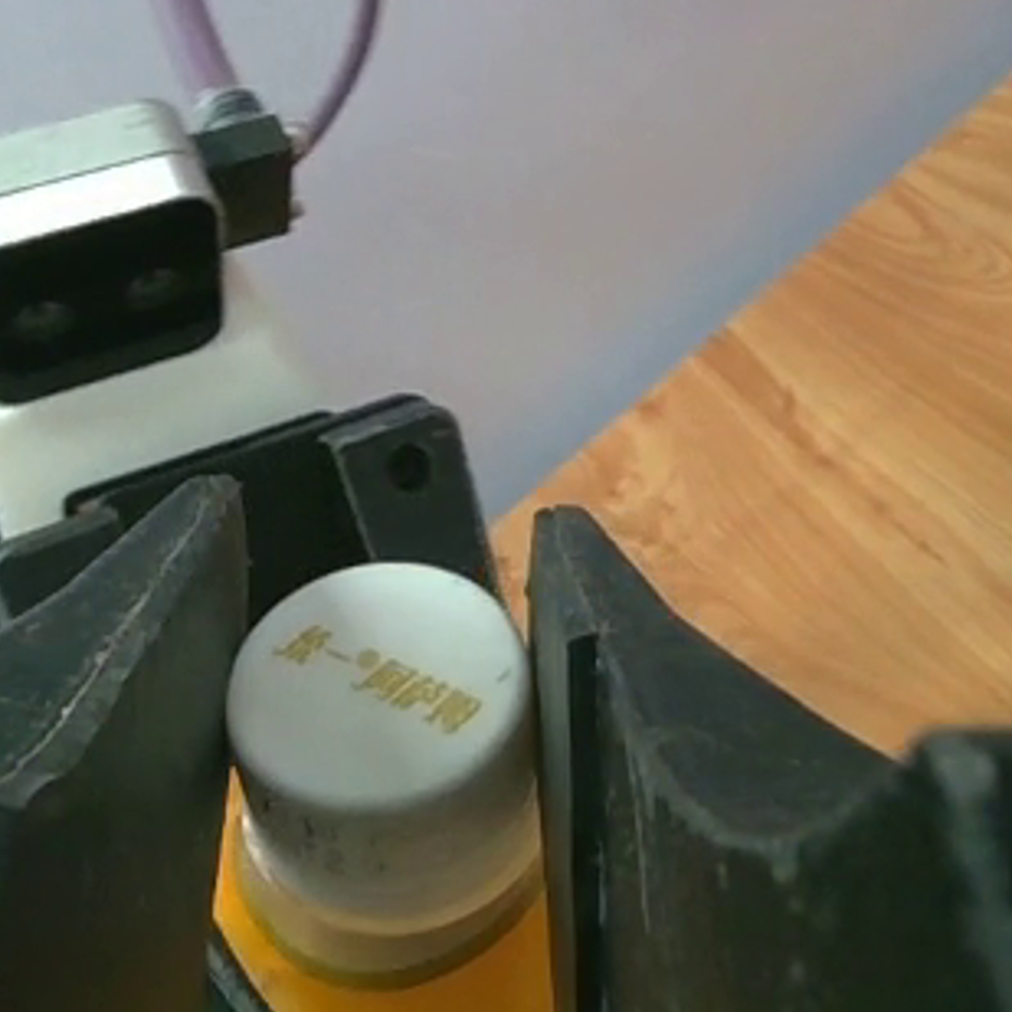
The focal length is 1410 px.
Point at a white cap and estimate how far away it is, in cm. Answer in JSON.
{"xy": [374, 686], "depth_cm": 12.9}
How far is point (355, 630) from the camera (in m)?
0.133
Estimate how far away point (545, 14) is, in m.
0.765
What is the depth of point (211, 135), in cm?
22.6
